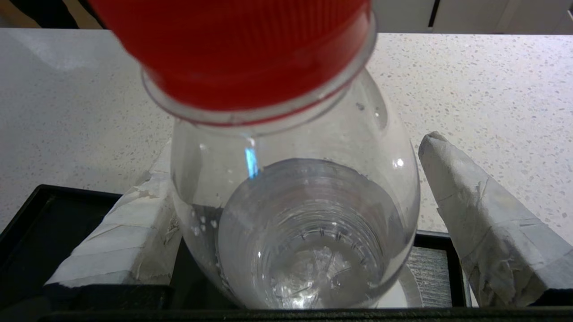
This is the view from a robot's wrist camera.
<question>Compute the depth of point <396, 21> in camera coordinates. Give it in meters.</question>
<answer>The range from the camera to point <396, 21> is 1.534 m.</answer>
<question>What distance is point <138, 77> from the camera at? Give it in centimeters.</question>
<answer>Looking through the camera, point <138, 77> is about 37.8 cm away.</answer>
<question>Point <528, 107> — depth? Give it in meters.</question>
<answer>In camera coordinates, point <528, 107> has a depth of 0.267 m.</answer>
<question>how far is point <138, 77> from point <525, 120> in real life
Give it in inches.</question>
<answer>A string stretched from point <525, 120> to point <138, 77> would measure 17.1 in.</answer>
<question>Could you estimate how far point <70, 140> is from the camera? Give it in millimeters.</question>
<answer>Seen from the camera, point <70, 140> lies at a depth of 324 mm.</answer>
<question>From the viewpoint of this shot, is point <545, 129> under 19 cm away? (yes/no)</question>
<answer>No.</answer>
